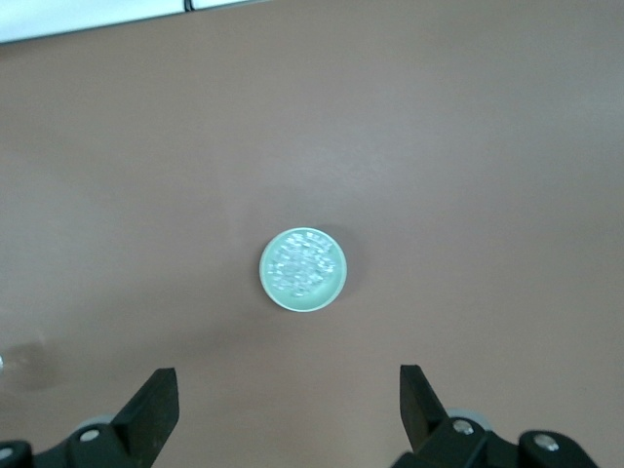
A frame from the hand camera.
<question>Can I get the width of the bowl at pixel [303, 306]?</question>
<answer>It measures about 5.5 in.</answer>
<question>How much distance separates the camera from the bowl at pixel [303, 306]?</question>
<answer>Its depth is about 24.3 in.</answer>
